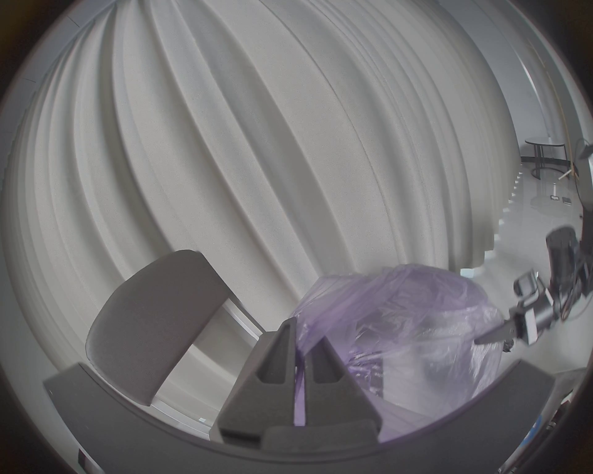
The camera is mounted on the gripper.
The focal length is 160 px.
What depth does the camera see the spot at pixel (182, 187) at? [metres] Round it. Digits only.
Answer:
0.33
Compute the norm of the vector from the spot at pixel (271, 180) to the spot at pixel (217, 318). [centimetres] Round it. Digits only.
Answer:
45
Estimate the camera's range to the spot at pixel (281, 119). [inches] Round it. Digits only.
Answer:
13
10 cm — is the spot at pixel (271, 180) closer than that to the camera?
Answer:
no
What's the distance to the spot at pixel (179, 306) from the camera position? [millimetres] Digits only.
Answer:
306
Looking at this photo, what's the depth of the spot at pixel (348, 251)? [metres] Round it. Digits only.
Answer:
0.47
